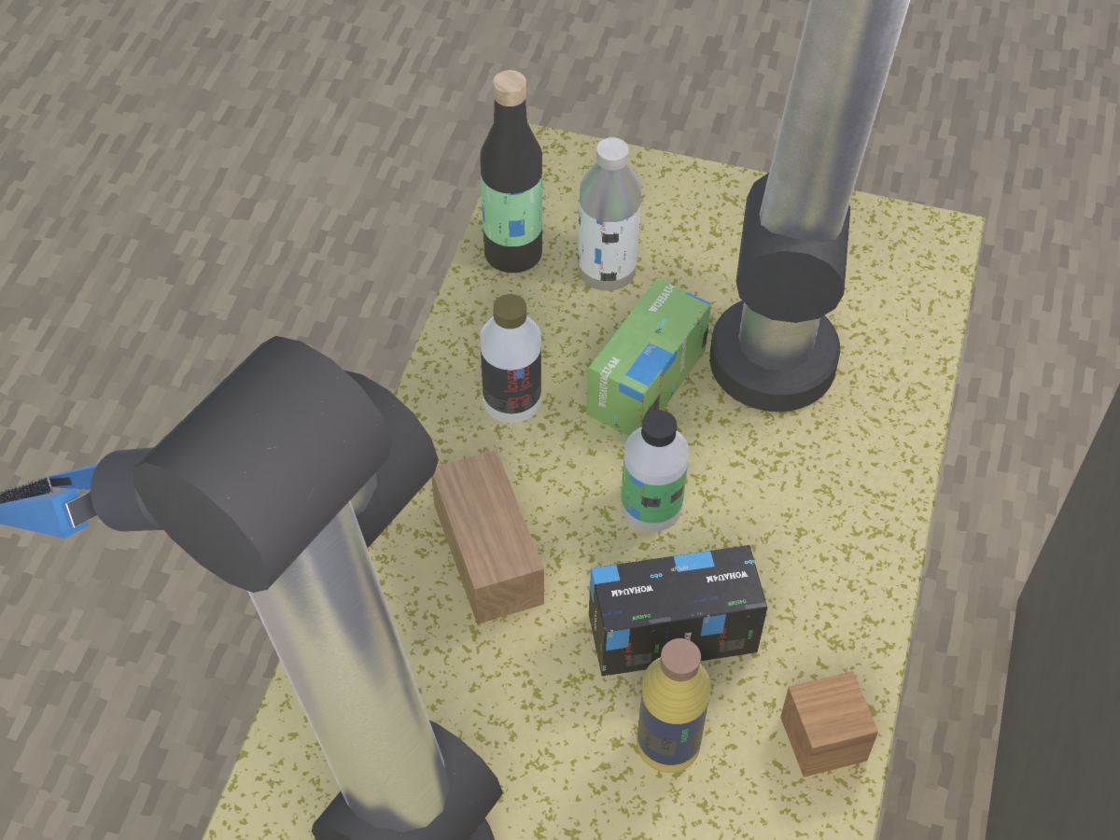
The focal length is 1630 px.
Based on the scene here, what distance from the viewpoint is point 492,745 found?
4.449 ft

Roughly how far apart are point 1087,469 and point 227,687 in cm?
114.3

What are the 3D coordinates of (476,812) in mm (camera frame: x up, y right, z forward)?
(-283, -60, 1176)

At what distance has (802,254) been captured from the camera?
139.1 cm

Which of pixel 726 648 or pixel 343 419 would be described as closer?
pixel 343 419

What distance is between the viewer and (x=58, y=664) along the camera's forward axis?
2.207 metres

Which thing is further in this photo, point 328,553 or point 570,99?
point 570,99

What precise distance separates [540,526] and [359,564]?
0.543 meters

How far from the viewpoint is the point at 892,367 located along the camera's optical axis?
5.232 feet

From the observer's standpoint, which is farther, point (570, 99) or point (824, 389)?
point (570, 99)

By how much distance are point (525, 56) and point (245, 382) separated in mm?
2153

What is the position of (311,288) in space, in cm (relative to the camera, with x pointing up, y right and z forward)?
(20.9, -39.7, 260.2)

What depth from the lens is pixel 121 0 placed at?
3.009 metres

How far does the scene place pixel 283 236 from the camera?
8.753ft

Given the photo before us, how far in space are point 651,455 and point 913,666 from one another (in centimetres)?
95.7

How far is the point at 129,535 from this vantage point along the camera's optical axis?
2.328 m

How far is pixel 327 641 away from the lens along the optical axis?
962mm
